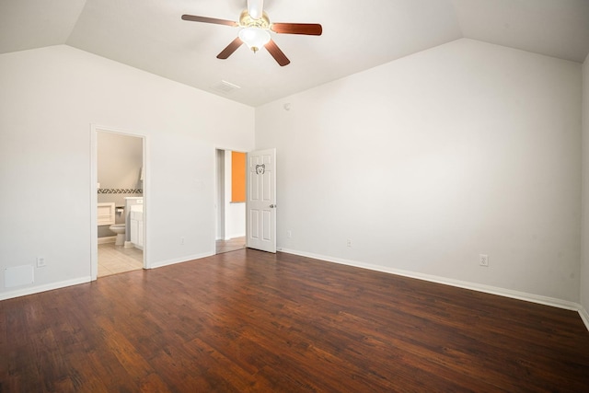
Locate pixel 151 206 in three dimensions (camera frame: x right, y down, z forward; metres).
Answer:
(-2.31, 0.16, 4.10)

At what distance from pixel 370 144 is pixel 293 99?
1.92 meters

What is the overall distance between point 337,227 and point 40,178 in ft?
13.7

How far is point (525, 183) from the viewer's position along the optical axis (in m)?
2.89

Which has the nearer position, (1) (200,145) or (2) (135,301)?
(2) (135,301)

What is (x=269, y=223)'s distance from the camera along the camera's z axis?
5176 mm

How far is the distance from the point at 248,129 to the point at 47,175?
347 cm

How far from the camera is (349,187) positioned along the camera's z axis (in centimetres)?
430

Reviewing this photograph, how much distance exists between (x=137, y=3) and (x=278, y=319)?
345cm

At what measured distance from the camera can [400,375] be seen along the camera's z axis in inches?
67.3

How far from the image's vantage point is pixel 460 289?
319cm

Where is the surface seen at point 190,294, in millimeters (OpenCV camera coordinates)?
(-1241, 1169, 3049)

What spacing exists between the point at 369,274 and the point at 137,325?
2.94 m

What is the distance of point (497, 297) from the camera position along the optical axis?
2941 mm

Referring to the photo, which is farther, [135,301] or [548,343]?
[135,301]

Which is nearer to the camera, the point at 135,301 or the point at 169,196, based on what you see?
the point at 135,301

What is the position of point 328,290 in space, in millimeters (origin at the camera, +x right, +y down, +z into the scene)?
(421, 1176, 3186)

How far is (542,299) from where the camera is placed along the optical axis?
9.16ft

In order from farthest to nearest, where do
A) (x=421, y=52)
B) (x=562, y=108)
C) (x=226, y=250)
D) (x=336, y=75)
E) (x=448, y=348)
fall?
(x=226, y=250) → (x=336, y=75) → (x=421, y=52) → (x=562, y=108) → (x=448, y=348)

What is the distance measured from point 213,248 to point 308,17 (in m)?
4.07

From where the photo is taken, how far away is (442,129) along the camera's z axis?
134 inches

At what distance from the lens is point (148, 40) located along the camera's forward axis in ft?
10.6

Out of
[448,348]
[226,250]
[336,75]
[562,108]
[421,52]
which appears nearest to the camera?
[448,348]
